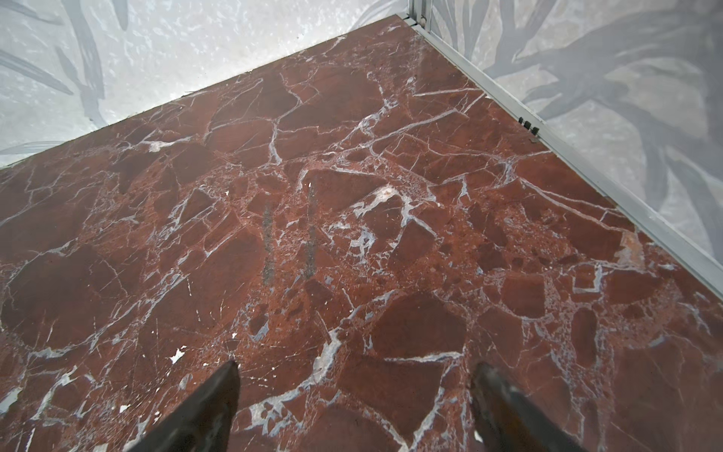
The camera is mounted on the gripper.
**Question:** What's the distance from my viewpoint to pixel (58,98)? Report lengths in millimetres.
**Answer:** 402 millimetres

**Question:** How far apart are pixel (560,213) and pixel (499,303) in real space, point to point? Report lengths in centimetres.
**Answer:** 10.3 centimetres

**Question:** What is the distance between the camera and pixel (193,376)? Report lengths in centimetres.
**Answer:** 21.1 centimetres

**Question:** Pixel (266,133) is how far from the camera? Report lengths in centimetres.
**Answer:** 34.6 centimetres

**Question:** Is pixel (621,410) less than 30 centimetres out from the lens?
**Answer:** yes

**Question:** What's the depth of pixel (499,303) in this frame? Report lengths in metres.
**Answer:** 0.202 metres

